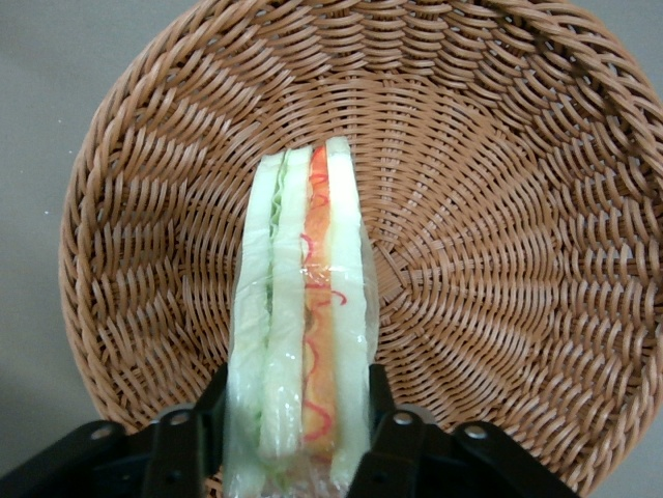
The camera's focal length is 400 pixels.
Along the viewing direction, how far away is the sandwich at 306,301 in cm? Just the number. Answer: 13.9
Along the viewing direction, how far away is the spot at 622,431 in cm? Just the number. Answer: 18.9
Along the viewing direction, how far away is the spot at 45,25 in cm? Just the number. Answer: 21.8
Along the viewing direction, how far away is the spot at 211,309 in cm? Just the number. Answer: 23.1
